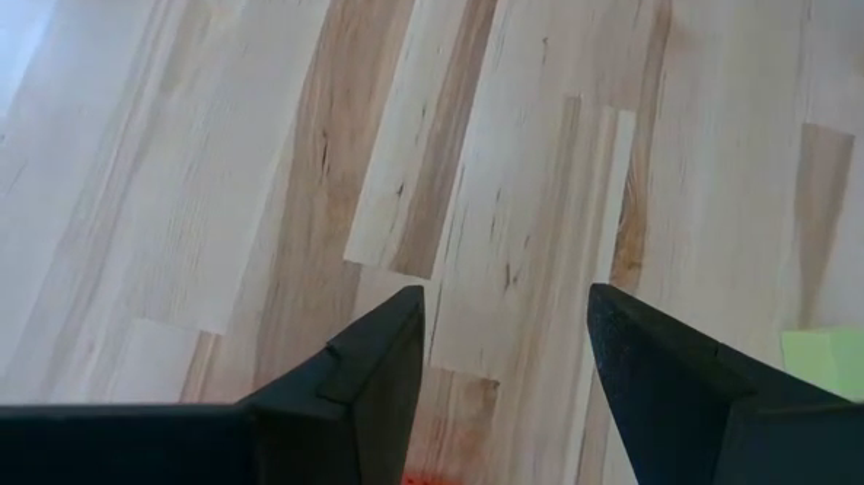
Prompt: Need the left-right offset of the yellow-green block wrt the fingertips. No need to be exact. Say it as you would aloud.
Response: right by sixteen centimetres

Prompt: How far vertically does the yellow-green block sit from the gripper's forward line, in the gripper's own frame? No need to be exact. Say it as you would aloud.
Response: down by seven centimetres

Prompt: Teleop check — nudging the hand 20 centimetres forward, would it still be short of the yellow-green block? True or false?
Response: false

